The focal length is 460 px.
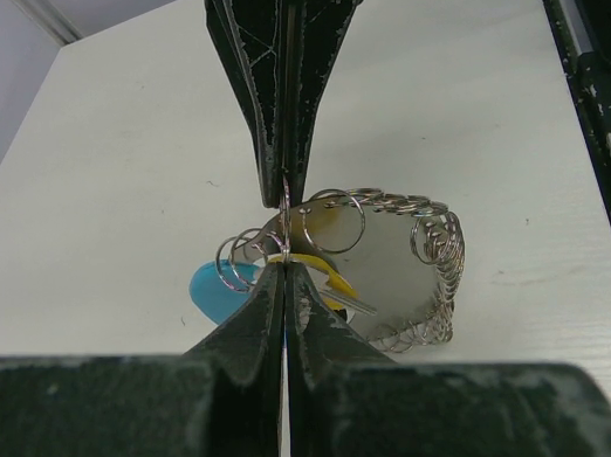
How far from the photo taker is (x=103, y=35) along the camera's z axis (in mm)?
718

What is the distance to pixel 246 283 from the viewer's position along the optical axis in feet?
0.615

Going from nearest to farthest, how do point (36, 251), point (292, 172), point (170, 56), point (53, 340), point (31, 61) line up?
point (292, 172), point (53, 340), point (36, 251), point (170, 56), point (31, 61)

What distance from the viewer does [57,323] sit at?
431mm

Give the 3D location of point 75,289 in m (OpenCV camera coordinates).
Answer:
(-0.227, 0.060, 0.445)

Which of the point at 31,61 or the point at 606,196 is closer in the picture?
the point at 606,196

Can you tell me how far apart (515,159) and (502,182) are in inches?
0.83

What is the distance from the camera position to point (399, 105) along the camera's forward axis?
0.391 m

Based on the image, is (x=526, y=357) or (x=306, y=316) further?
(x=526, y=357)

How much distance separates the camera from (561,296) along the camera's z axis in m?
0.270

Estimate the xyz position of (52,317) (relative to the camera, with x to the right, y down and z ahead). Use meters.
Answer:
(-0.247, 0.087, 0.438)

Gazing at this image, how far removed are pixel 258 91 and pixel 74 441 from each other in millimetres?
114

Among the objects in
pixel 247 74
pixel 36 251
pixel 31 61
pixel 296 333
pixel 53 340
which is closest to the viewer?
pixel 296 333

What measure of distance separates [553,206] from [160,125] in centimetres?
41.3

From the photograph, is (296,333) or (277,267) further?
(277,267)

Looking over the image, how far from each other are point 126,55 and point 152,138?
0.711 feet

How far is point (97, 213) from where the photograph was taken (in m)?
0.490

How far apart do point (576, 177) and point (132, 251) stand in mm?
375

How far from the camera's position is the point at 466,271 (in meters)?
0.299

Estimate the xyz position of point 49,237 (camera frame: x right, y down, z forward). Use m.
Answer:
(-0.289, 0.011, 0.505)

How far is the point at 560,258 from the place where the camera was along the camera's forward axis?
28.0 centimetres

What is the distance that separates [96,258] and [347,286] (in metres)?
0.362

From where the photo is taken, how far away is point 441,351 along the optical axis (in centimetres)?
28.1
